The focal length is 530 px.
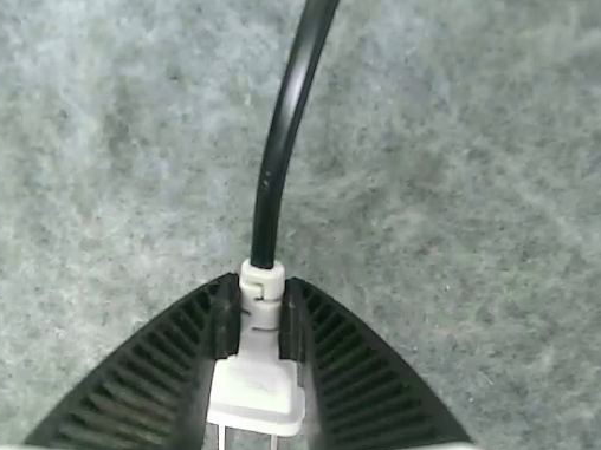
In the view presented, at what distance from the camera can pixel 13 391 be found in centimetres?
13.8

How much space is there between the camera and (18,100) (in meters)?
0.12

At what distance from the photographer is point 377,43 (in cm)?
11.9

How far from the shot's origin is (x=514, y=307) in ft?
0.45

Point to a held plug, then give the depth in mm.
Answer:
(257, 391), 125 mm

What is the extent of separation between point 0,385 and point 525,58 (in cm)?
15.1

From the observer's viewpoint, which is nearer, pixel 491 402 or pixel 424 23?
pixel 424 23

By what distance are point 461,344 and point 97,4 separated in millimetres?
119

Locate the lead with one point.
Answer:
(286, 115)

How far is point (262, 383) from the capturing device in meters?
0.12

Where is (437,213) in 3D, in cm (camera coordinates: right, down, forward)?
(3.3, -0.3, 13.0)

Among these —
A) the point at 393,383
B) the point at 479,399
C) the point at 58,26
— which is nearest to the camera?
the point at 393,383

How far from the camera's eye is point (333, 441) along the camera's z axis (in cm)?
8.4

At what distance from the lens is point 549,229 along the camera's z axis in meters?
0.13

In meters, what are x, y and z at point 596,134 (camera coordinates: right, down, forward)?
(0.070, -0.022, 0.127)

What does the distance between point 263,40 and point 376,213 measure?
0.05 m

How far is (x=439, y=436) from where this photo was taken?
0.09 metres

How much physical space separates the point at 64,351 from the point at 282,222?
6.4 cm

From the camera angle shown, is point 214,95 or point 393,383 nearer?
point 393,383
